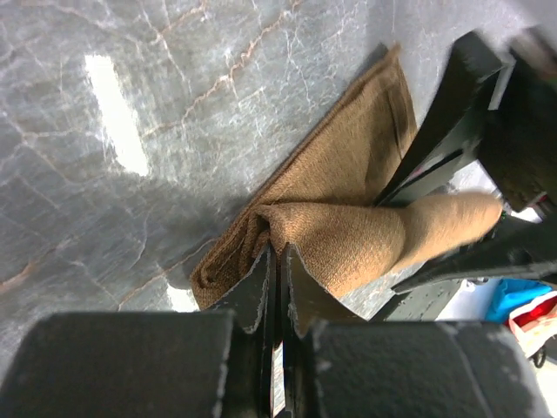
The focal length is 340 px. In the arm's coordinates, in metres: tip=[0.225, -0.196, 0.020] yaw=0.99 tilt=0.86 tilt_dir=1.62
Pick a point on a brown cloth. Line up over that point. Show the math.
Brown cloth: pixel (312, 206)
Where the gripper would land: (256, 240)
Offset right in the picture ≈ 0.024 m
Offset up in the picture ≈ 0.013 m
Picture right, in the arm's axes = (cos(yaw), sin(yaw)) = (cos(0.99), sin(0.99)) = (0.549, 0.836)
Picture up, in the arm's axes = (-sin(yaw), cos(yaw)) = (-0.836, 0.549)
Move = offset right × picture right + offset up × picture up = 0.024 × (0.549, 0.836) + 0.013 × (-0.836, 0.549) = (0.002, 0.027) m
Goal = tip + move = (0.225, -0.196) + (0.002, 0.027) = (0.227, -0.169) m
Length of the move = √(0.002² + 0.027²) = 0.027 m
Lined up to begin with (within 0.02 m)? 0.027 ≥ 0.02, so no
